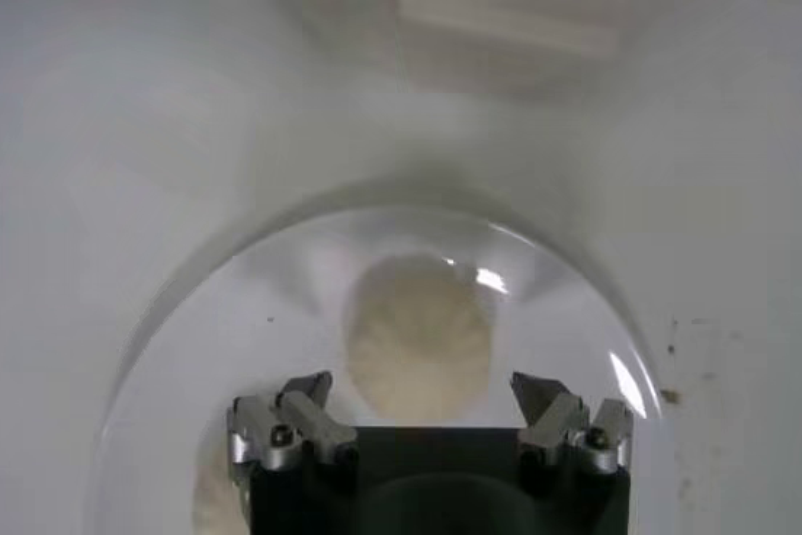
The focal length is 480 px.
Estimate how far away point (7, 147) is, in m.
0.258
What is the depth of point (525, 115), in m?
0.297
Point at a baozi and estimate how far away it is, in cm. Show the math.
Location: (420, 339)
Endpoints: (347, 342), (490, 342)
Size in pixels = 490 − 347 = 143 px
True size ≈ 8.3 cm
Depth = focal length × true size ÷ size in pixels = 480 × 8.3 ÷ 143 = 27.9 cm
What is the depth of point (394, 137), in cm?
28.5
